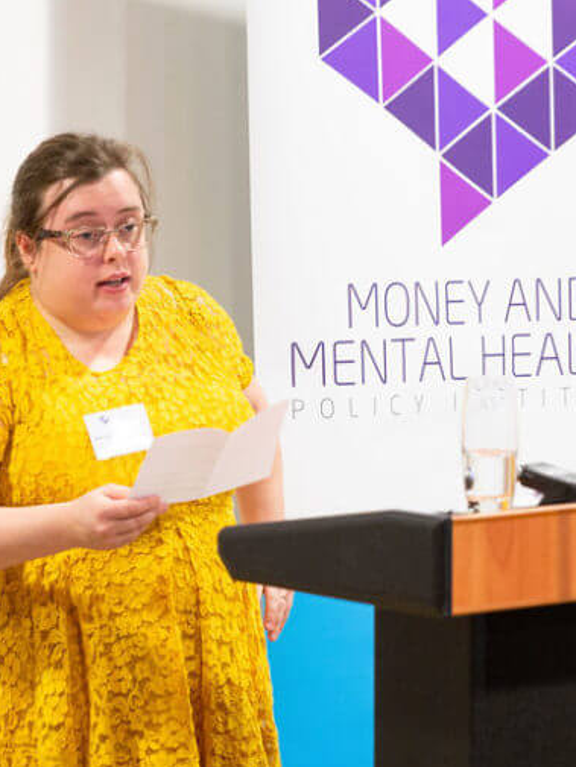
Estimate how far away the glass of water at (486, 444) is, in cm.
498.9
